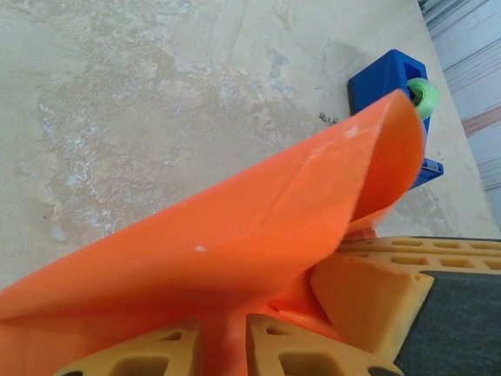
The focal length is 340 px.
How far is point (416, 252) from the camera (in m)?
0.11
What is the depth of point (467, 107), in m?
0.62
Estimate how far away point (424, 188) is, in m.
0.45
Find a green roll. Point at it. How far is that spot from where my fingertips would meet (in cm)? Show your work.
Where the fingertips would meet: pixel (222, 330), depth ≈ 9.4 cm
Green roll: pixel (426, 93), depth ≈ 36.2 cm
Forward = object depth - fingertip depth = 36.2 - 9.4 = 26.8 cm
Right of the fingertips ≈ 22.3 cm
Down from the fingertips ≈ -15.6 cm
Straight-line distance = √(forward² + right² + down²) = √(26.8² + 22.3² + (-15.6)²) = 38.2 cm
